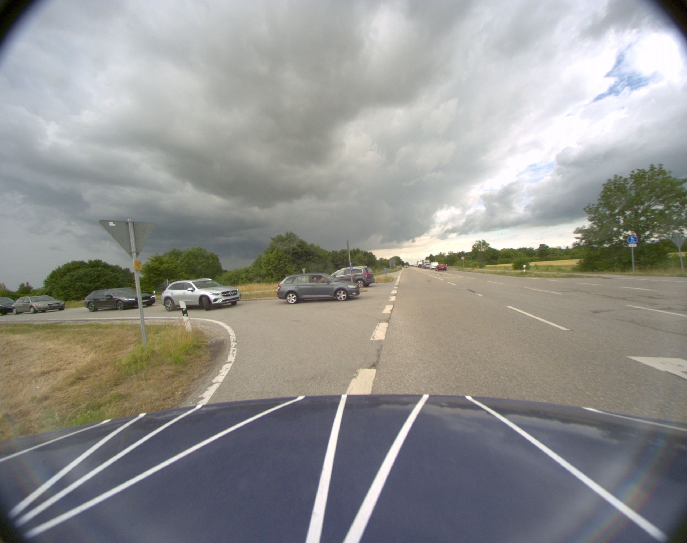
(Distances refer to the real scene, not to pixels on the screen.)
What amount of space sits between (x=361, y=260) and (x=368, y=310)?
45.7 m

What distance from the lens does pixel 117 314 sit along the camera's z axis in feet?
48.1

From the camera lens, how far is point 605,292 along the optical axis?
1069 cm

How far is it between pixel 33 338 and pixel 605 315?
19458 mm

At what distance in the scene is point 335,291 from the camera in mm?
10920

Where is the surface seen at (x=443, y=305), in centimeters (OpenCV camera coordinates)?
(383, 123, 940)

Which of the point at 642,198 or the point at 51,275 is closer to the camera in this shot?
the point at 642,198

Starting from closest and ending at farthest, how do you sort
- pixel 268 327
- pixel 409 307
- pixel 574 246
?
1. pixel 268 327
2. pixel 409 307
3. pixel 574 246

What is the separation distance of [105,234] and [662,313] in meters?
13.4

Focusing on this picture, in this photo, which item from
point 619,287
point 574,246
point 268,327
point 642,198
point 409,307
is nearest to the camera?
point 268,327

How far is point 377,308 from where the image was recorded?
9.70m

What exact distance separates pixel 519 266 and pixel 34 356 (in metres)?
48.0

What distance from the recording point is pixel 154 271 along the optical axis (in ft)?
113

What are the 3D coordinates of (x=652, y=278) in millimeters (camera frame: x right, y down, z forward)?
(19783, 281, 15495)

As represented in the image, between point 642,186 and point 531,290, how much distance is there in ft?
61.4

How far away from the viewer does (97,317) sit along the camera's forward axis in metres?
14.1

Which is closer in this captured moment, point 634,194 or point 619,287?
point 619,287

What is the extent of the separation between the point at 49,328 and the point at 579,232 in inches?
1490

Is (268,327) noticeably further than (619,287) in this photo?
No

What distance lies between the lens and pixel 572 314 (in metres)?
7.01

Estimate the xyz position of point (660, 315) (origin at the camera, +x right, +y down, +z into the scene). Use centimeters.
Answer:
(824, 108, 629)

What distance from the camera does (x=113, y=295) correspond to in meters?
16.6

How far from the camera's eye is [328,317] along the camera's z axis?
8.47m
